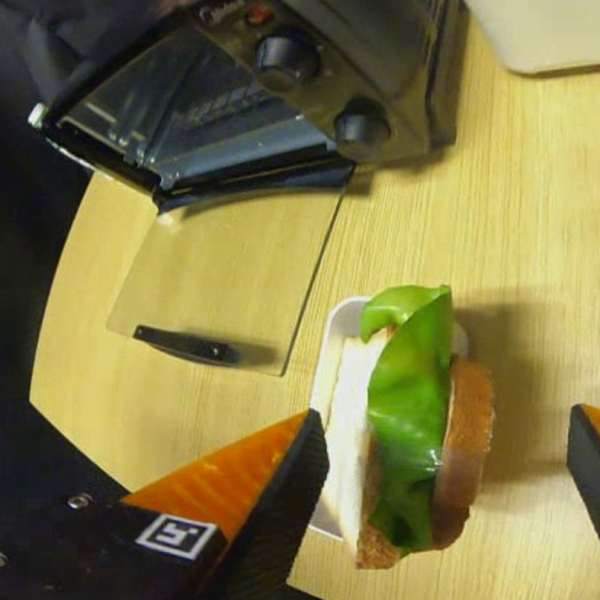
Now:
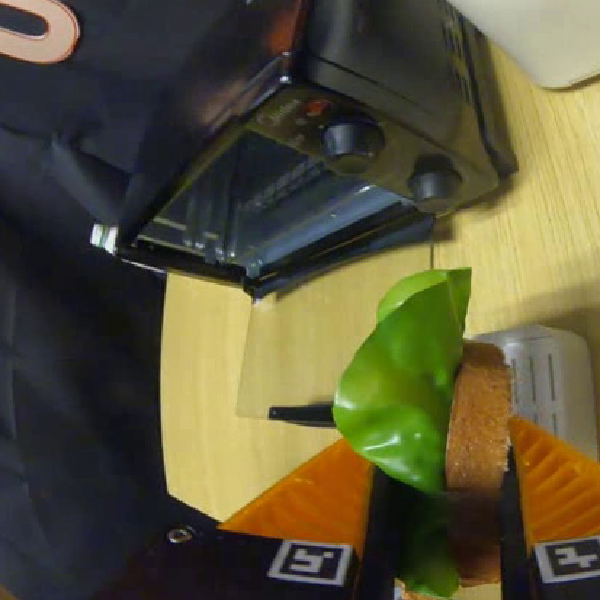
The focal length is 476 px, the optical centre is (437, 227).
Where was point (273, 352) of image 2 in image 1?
[163, 270]
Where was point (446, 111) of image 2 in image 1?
[398, 61]
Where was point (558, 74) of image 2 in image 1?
[525, 58]
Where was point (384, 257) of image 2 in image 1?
[295, 198]
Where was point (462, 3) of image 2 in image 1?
out of view
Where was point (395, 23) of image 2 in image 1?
out of view
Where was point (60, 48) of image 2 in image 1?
out of view
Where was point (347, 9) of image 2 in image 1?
out of view
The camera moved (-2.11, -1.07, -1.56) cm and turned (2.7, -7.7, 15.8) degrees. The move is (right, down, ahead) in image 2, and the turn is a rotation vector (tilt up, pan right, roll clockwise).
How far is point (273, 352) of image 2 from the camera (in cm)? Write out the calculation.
In image 1: (163, 270)
Lens distortion: too large to triangulate
Estimated depth ≈ 47.3 cm
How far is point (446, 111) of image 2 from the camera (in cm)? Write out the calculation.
In image 1: (398, 61)
Lens distortion: too large to triangulate
Estimated depth ≈ 28.8 cm
